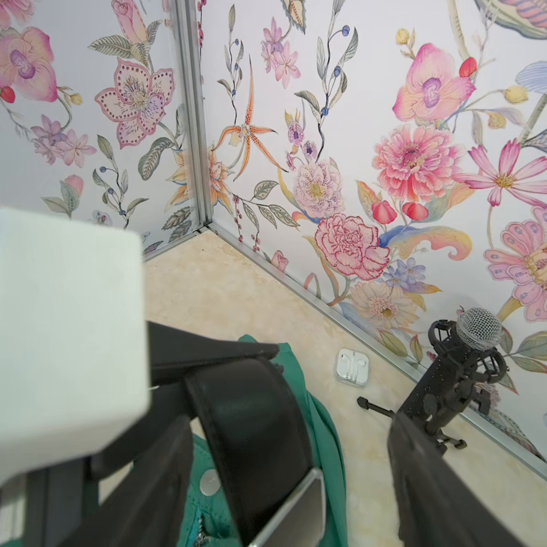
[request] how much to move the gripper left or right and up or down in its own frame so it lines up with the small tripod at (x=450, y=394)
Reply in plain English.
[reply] It's 18.8 centimetres right and 20.4 centimetres down.
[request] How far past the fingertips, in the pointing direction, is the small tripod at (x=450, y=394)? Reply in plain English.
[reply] I'd say 19.8 centimetres.
